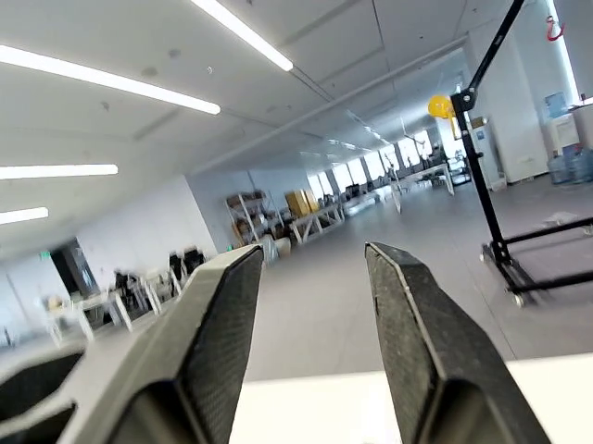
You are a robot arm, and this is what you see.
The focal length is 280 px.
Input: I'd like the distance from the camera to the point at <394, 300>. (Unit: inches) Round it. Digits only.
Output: 3
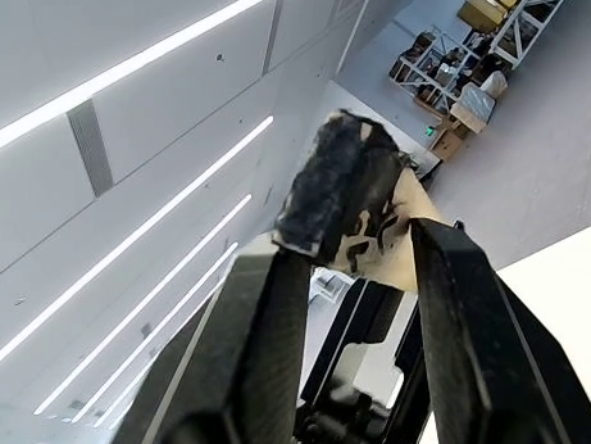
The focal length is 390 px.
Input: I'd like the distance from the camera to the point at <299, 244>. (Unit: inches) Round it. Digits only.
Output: 3
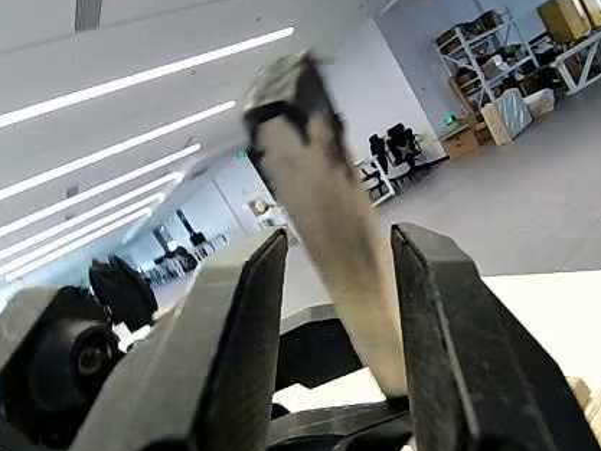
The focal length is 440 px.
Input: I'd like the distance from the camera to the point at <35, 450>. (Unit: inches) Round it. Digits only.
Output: 6
